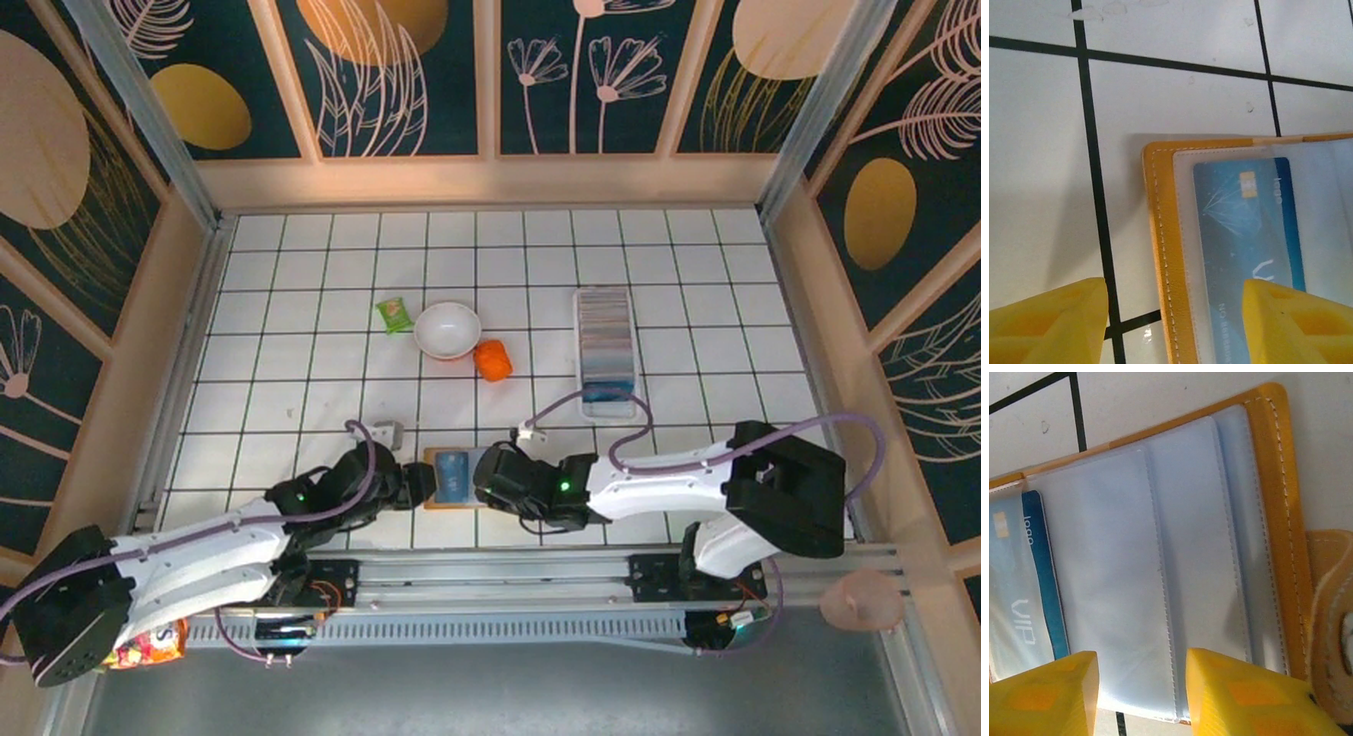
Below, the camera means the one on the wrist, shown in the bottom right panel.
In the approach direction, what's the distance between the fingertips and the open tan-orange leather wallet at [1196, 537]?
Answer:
1.7 centimetres ahead.
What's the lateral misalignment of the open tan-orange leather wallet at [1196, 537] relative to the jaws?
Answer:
That's 1.7 centimetres right.
